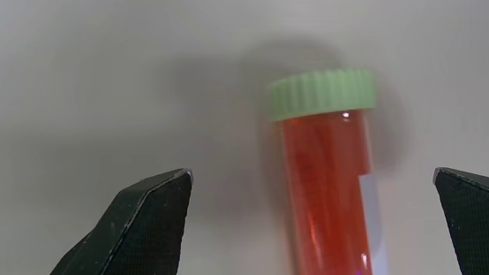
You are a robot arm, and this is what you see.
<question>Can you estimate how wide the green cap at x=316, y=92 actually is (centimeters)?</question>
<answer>1.2cm</answer>
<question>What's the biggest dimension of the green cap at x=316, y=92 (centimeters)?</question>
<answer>3.2cm</answer>
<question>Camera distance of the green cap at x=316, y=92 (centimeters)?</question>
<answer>10.3cm</answer>
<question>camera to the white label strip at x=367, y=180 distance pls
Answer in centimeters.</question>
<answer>11.8cm</answer>
